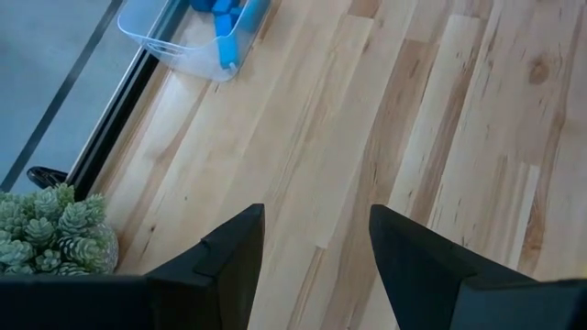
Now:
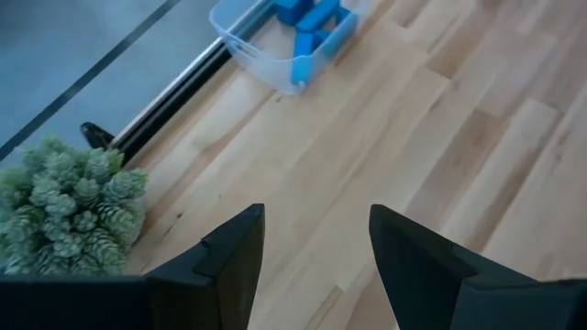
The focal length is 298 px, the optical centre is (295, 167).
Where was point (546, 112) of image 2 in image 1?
[470, 23]
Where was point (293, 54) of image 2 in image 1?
[217, 39]
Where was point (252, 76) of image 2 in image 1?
[184, 73]
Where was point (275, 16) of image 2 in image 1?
[191, 8]
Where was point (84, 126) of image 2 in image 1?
[31, 172]
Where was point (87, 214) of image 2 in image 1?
[48, 252]
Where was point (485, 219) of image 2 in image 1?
[438, 142]
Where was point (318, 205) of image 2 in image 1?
[280, 177]
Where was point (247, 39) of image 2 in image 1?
[168, 39]
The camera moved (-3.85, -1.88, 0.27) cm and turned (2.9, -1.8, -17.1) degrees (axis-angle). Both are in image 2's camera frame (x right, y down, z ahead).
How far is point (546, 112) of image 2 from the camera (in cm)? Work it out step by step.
In image 1: (470, 23)
Lens distortion: small
With the camera's turn undone = (470, 23) rotated by (-2.9, 1.8, 17.1) degrees = (512, 97)
Parallax in x = 512 − 546 = -34 px
Pixels from centre = 512 − 295 = 217 px
Depth = (focal length × move right − pixels from centre × move ahead) ÷ parallax = (298 × (-3.85) − 217 × 0.27) ÷ (-34) = (-1147.3 − 58.59) ÷ (-34) = -1205.89 ÷ (-34) = 35.5 cm
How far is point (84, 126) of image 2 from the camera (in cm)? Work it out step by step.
In image 1: (31, 172)
Lens distortion: small
With the camera's turn undone = (31, 172) rotated by (-2.9, 1.8, 17.1) degrees = (56, 112)
Parallax in x = 56 − 84 = -28 px
Pixels from centre = 56 − 295 = -239 px
Depth = (focal length × move right − pixels from centre × move ahead) ÷ parallax = (298 × (-3.85) − (-239) × 0.27) ÷ (-28) = (-1147.3 − (-64.53)) ÷ (-28) = -1082.77 ÷ (-28) = 38.7 cm
